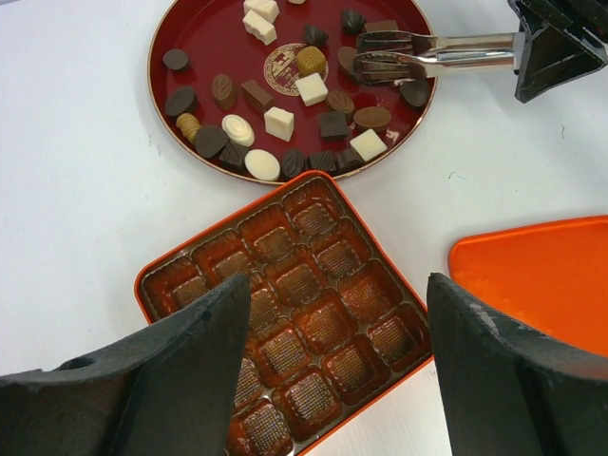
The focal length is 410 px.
Along the gripper's forward direction, how far do the fingertips have left to the chocolate at (222, 89) in millimetres?
The approach-axis offset between the TCP and the chocolate at (222, 89) is 299 millimeters.
How far forward must the end effector still travel before its fingertips draw even with the red plate at (200, 28) in millimetres?
Measured along the approach axis, the fingertips are short of the red plate at (200, 28) by 389 millimeters.
Relative to the hand, does the red plate at (200, 28) fall on the left or right?
With respect to the fingers, the red plate at (200, 28) is located on the left.
Need the left-right offset of the chocolate at (222, 89) wrt the fingertips. (in millimetres)
Relative to the jaws, the side-to-side position of the chocolate at (222, 89) is 120 millimeters left.
